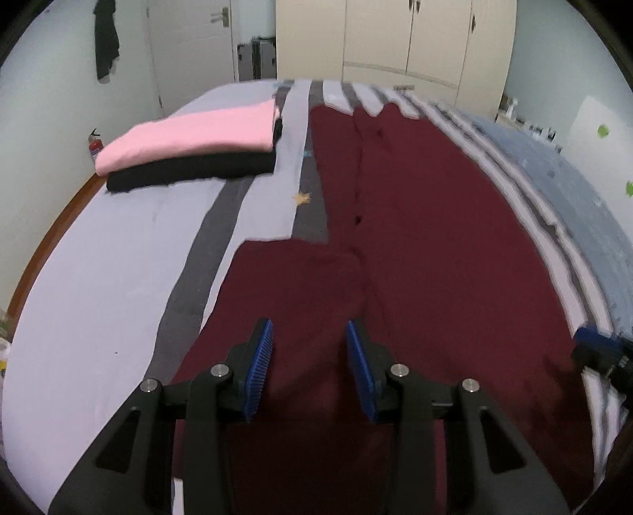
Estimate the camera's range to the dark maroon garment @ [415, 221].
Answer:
approx. 211 mm
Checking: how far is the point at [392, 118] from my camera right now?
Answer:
approx. 387 mm
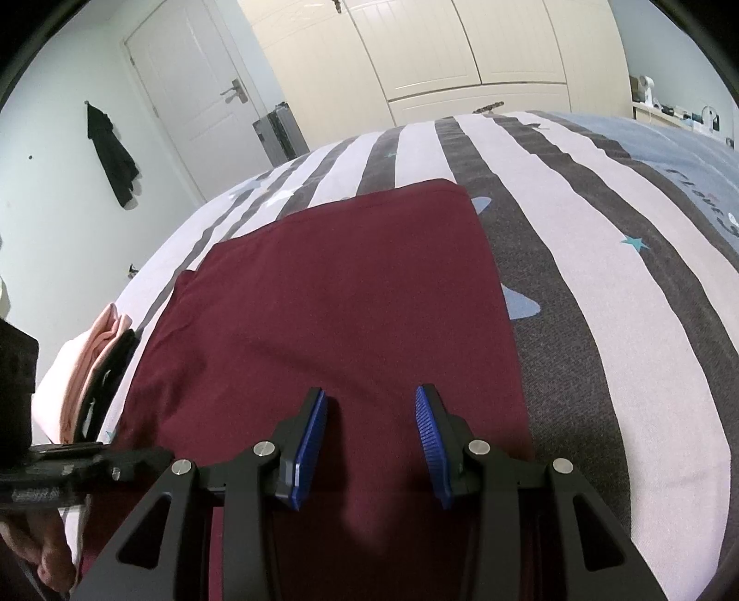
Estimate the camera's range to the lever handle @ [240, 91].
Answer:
approx. 1201 mm
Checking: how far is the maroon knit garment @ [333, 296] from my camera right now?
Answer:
approx. 166 mm
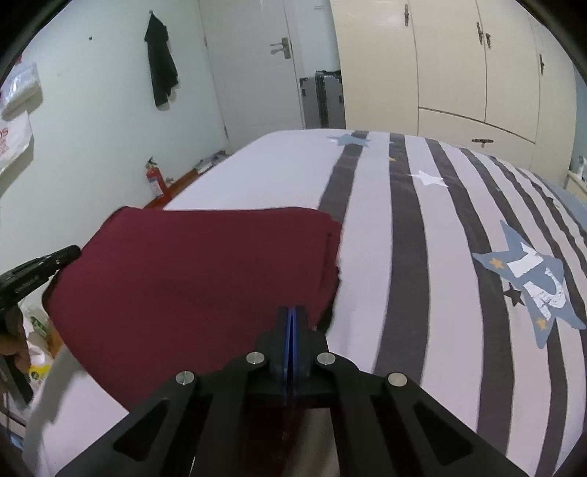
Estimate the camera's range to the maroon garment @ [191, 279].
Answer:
approx. 143 mm
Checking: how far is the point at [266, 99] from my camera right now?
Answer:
approx. 1527 mm
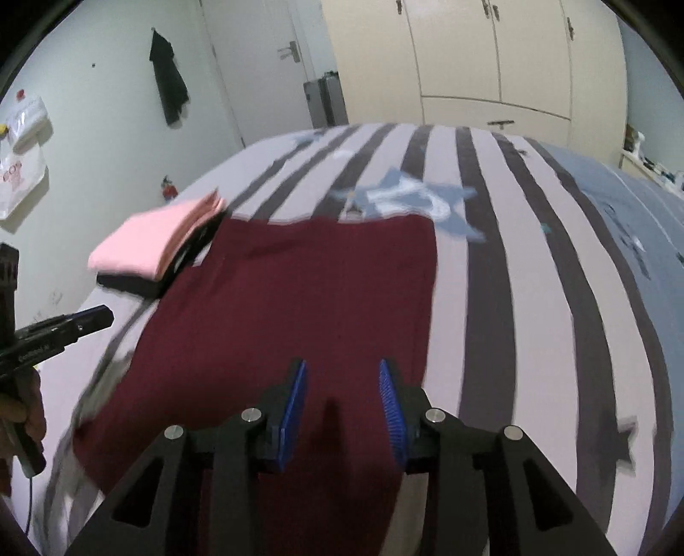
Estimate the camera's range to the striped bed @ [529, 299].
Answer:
approx. 187 mm
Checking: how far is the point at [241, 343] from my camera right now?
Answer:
approx. 200 mm
